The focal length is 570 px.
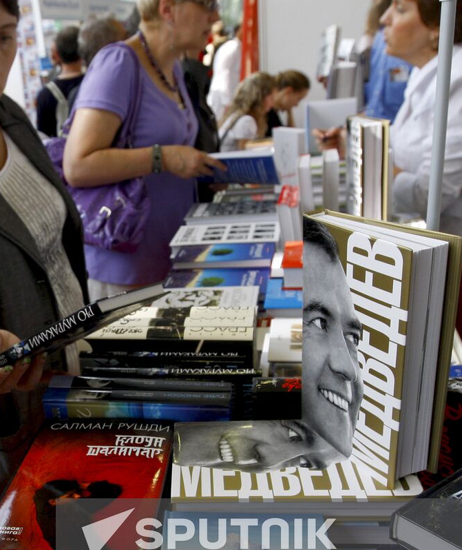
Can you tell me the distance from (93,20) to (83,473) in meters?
3.56

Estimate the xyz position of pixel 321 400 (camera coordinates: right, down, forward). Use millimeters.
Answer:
(124, 173, 784)

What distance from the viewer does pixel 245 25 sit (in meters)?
6.54

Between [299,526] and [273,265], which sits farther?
[273,265]

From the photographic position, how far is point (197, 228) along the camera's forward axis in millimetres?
1917

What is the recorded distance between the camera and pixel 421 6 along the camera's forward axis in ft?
6.23

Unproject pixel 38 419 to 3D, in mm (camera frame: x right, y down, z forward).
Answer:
(-405, 304, 1182)

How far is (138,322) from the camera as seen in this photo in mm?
1005

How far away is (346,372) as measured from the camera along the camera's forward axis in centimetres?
74

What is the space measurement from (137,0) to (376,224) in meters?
1.74

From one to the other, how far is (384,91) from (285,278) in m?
2.68

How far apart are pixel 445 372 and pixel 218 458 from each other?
0.30 metres

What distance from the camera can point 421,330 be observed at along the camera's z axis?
0.65 meters

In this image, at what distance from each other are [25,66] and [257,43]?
3.00 meters

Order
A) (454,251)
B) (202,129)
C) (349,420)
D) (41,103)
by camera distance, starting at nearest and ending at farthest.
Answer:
(454,251), (349,420), (202,129), (41,103)

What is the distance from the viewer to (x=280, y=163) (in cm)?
234

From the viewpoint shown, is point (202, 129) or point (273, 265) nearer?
point (273, 265)

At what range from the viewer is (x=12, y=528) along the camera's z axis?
0.64 meters

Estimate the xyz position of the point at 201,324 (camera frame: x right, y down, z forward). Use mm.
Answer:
(-50, 84, 966)

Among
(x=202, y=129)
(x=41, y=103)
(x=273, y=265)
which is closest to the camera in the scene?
(x=273, y=265)

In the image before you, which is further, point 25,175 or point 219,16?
point 219,16

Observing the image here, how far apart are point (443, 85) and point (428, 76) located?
135 cm

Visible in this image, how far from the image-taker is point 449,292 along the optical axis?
635 mm
